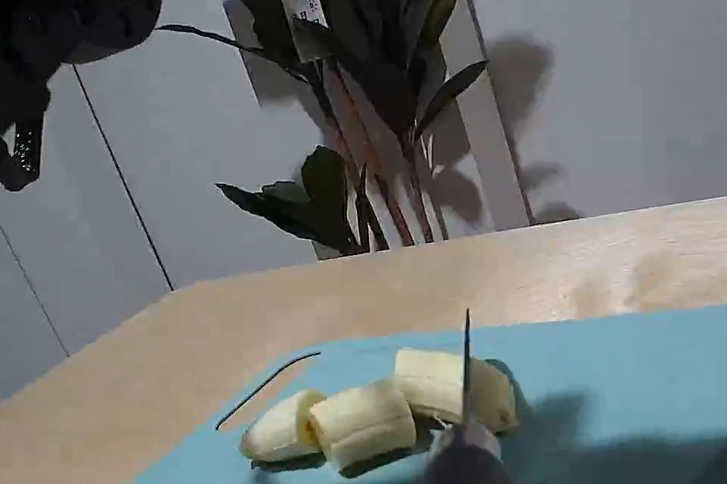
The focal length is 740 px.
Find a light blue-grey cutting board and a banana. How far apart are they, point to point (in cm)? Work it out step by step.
Light blue-grey cutting board: at (663, 423), depth ≈ 25.2 cm
Banana: at (368, 423), depth ≈ 26.1 cm
Difference in the image plane ≈ 10.3 cm
Depth difference = 26.1 - 25.2 = 0.9 cm
Total distance = sqrt(difference in the image plane^2 + depth difference^2) = sqrt(10.3^2 + 0.9^2) = 10.3 cm
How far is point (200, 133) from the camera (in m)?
2.046
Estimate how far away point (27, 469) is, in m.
0.392
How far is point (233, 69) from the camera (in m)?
1.894
